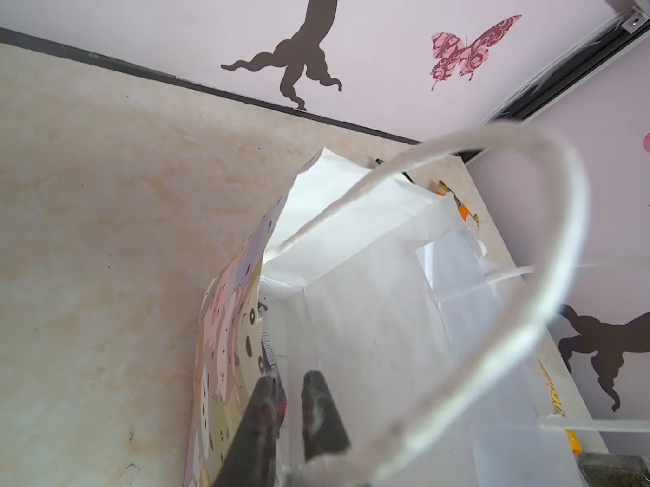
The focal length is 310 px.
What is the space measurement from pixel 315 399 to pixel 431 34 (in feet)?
2.293

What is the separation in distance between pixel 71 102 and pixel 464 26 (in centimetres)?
68.8

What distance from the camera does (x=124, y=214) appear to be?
0.351m

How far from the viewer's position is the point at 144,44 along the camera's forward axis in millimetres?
443

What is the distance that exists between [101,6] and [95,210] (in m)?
0.286

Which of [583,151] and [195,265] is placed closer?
[195,265]

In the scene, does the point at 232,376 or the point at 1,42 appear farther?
the point at 1,42

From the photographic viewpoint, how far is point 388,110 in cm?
75.1

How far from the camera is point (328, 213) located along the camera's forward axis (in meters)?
0.199

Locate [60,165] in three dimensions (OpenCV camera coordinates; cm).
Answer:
(-31.8, -8.7, 33.1)

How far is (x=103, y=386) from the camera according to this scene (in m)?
0.281

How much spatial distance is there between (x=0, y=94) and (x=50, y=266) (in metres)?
0.225

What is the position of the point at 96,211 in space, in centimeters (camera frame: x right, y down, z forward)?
(-27.1, -3.5, 33.4)

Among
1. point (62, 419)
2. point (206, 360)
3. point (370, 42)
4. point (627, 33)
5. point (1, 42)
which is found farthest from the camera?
point (627, 33)

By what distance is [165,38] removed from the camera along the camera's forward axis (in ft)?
1.463

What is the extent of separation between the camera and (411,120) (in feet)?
2.653

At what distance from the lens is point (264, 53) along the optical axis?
1.723 feet

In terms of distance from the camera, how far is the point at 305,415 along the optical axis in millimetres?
87

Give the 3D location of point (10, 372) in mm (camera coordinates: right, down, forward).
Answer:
(-276, 107, 247)

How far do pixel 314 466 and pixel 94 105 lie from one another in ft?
1.632

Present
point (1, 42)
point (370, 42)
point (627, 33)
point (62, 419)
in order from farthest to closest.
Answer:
1. point (627, 33)
2. point (370, 42)
3. point (1, 42)
4. point (62, 419)

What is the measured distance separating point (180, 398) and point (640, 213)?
0.904 metres

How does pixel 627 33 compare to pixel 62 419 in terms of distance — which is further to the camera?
pixel 627 33
